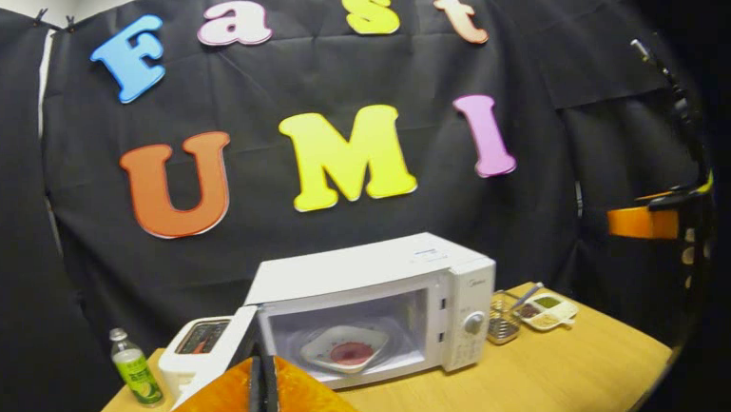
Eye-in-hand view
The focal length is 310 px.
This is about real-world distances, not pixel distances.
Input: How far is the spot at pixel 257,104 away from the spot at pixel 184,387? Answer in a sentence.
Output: Between the spot at pixel 257,104 and the spot at pixel 184,387, the distance is 74.3 centimeters.
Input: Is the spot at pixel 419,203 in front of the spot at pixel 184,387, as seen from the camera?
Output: Nope.
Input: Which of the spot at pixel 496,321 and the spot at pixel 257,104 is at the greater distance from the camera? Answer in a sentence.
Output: Depth comparison of the spot at pixel 496,321 and the spot at pixel 257,104: the farther is the spot at pixel 257,104.
